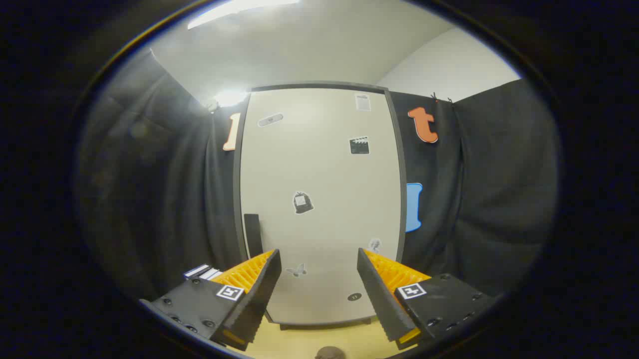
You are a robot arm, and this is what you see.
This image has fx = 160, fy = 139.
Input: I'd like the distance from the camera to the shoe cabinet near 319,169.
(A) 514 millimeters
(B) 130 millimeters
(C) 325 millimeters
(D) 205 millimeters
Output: C
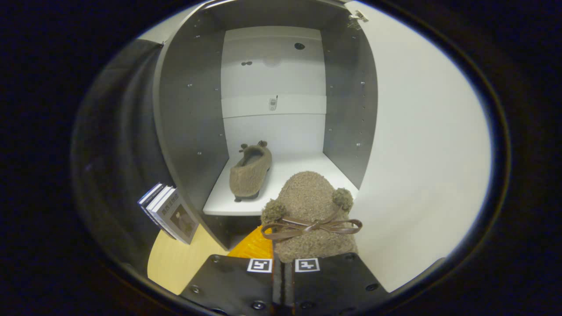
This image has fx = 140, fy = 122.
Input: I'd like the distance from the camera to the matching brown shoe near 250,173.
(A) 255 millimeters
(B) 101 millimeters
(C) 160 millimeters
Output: A
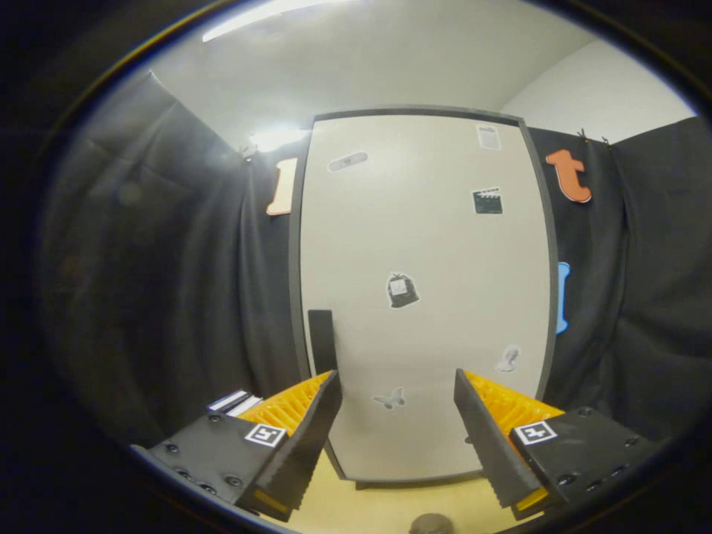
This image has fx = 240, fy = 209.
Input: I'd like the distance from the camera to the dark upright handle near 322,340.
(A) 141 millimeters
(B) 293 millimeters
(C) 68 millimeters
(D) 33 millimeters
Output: B
